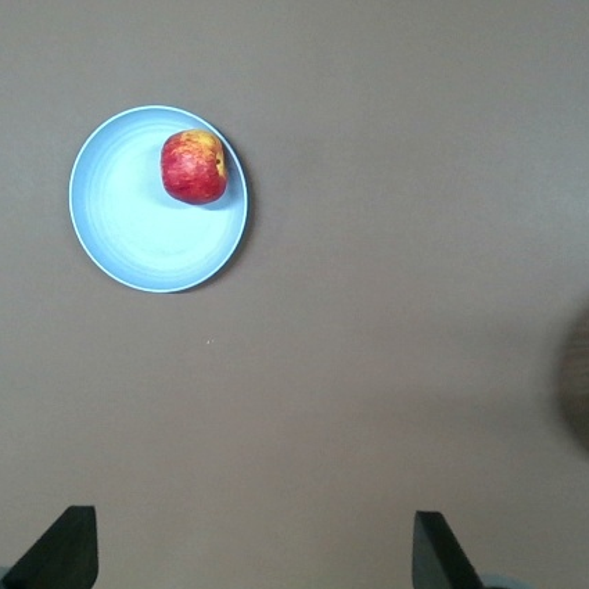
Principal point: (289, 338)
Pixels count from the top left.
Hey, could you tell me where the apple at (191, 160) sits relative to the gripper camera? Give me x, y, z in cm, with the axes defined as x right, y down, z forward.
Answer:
[-9.7, -17.8, 53.4]
